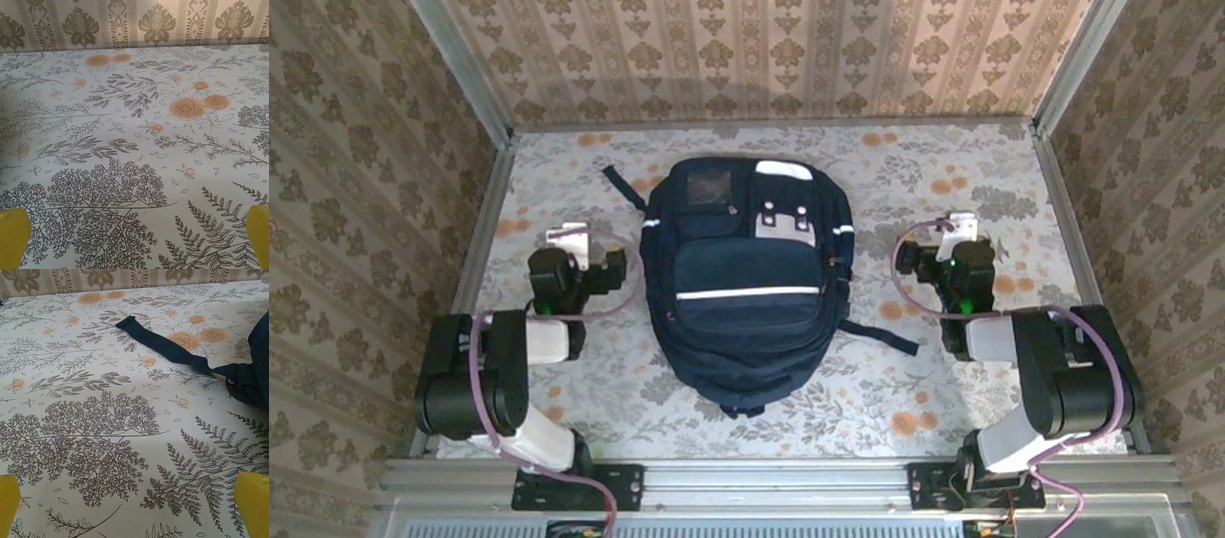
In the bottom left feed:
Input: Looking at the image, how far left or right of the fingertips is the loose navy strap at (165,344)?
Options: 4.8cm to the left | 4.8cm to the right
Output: 4.8cm to the right
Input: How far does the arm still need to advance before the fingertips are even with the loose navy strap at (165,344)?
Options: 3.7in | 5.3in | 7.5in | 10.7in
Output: 7.5in
